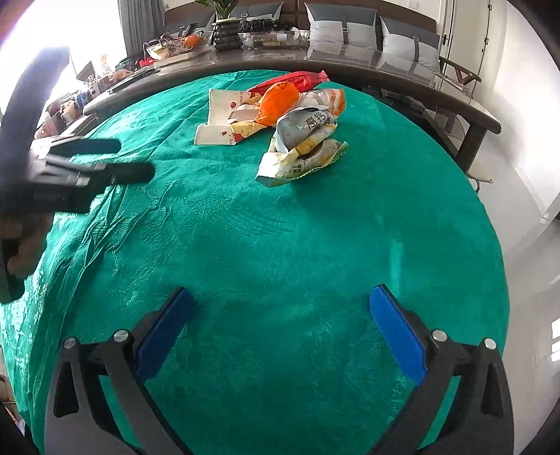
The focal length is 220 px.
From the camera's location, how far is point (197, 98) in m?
0.291

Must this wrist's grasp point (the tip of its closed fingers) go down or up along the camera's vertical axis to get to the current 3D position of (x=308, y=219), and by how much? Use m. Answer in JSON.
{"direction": "up", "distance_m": 0.044}

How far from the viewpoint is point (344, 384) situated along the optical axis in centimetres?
8.2

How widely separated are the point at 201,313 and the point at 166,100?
390 millimetres

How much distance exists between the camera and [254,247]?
128 millimetres

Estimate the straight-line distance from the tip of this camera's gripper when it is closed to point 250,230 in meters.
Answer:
0.042

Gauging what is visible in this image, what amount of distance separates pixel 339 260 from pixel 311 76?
0.186 metres

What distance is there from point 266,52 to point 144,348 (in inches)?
25.14

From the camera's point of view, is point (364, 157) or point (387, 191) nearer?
point (387, 191)

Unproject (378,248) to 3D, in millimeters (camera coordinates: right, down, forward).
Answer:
(63, 10, 126)

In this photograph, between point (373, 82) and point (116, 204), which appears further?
point (373, 82)

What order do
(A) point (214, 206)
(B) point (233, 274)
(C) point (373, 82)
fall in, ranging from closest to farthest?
(B) point (233, 274), (A) point (214, 206), (C) point (373, 82)

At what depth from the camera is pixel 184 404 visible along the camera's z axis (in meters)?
0.074

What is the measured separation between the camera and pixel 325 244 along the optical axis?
129 mm

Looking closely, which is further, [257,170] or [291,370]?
[257,170]

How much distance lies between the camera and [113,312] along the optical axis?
9.9 cm

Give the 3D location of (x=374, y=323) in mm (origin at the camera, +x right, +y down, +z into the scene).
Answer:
(51, 49, 100)

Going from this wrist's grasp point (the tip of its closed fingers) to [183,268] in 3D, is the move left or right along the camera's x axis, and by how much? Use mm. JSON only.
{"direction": "left", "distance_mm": 59}

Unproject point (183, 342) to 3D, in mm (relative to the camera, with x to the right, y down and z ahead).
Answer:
(-50, 58, 95)

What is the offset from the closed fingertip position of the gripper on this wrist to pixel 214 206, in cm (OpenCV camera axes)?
(-4.7, -5.5, 1.8)

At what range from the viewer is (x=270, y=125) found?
0.194 m

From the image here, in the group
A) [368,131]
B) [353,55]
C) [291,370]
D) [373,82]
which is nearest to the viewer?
[291,370]

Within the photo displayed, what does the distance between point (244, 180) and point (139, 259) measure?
97 millimetres

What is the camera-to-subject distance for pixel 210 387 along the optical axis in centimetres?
8.1

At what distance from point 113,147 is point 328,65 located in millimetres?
413

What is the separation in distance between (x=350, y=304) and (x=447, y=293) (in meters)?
0.072

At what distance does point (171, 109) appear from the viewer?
0.273 meters
